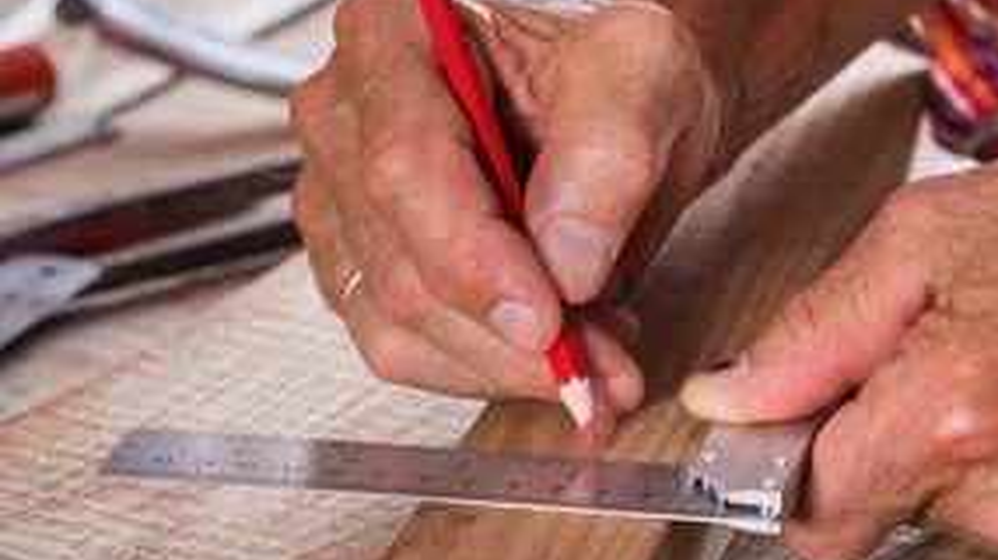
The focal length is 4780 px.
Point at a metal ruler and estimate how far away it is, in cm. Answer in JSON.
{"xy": [499, 481], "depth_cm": 120.8}
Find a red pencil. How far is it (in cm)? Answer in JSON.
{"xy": [453, 40], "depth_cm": 126.6}
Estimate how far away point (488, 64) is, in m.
1.309
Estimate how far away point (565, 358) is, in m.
1.231
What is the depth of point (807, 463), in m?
1.189
